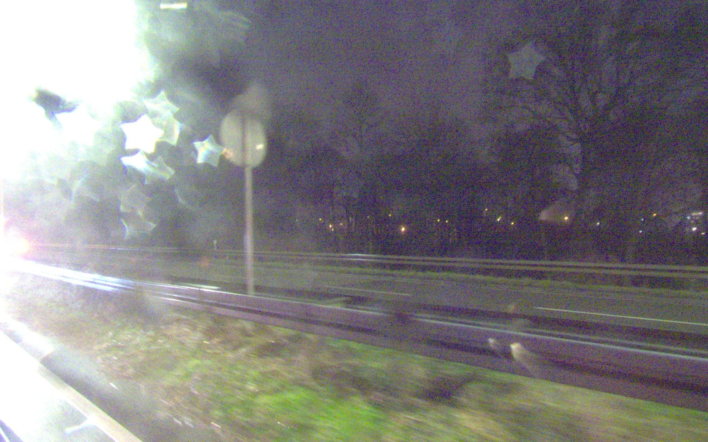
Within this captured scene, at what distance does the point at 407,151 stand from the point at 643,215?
18.5m

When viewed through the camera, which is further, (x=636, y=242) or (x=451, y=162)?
(x=451, y=162)

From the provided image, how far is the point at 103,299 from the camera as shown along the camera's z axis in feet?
25.1

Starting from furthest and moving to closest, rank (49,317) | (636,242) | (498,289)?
1. (636,242)
2. (498,289)
3. (49,317)

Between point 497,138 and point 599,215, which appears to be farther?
point 497,138

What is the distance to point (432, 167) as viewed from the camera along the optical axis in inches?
1396

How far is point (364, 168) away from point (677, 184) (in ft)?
104

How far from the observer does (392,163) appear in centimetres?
3347

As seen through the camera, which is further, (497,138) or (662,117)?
(497,138)

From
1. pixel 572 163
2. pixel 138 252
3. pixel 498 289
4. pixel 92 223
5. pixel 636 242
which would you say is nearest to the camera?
pixel 498 289

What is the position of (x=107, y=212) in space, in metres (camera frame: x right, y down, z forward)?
(-27.78, -0.95, 45.23)

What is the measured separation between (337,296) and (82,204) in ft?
157

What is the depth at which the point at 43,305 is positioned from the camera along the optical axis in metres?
8.38

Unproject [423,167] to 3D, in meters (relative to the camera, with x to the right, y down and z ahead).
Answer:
(5.71, -4.23, 34.41)

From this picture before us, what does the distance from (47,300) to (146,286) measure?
4370 mm

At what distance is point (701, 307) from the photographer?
32.5 ft

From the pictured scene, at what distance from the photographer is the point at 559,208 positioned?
28165 millimetres

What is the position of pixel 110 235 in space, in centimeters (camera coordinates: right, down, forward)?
(-2787, 165, 4598)

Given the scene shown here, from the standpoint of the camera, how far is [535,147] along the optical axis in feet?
87.1

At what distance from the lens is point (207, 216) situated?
31.2 meters

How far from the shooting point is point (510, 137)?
26.8 m

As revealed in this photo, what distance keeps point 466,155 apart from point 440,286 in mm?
20045

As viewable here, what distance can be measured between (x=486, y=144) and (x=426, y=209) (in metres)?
7.68
